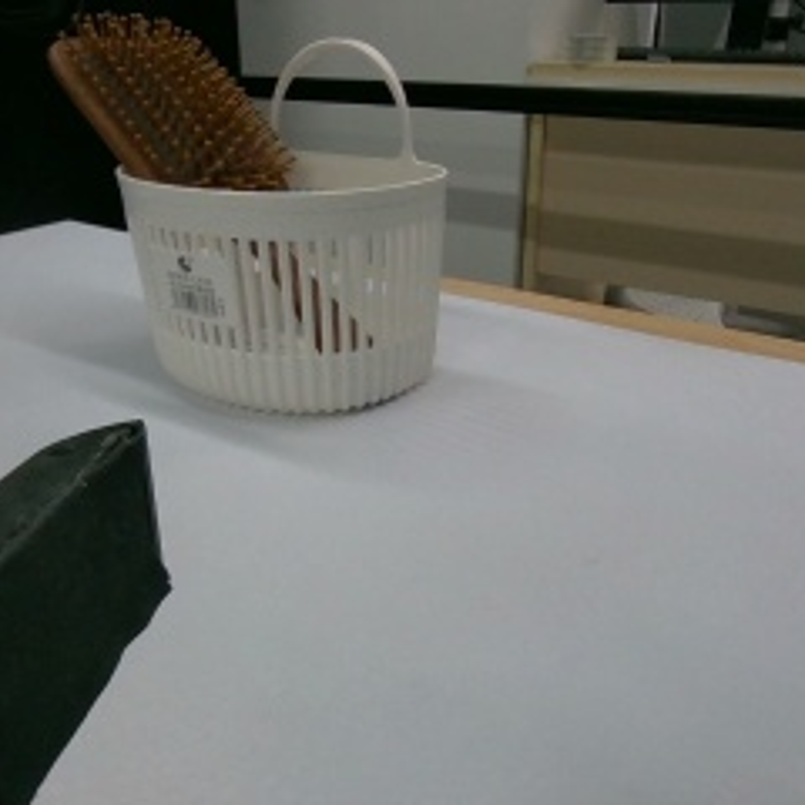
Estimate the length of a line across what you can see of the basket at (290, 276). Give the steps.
Physical size ~ 14.5 cm
Edge pixels: (138, 270), (445, 200)
Size in pixels = sqrt((445 - 138)**2 + (270 - 200)**2) = 315 px
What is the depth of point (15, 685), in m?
0.06
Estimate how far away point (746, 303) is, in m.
1.40
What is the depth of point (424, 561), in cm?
24.2
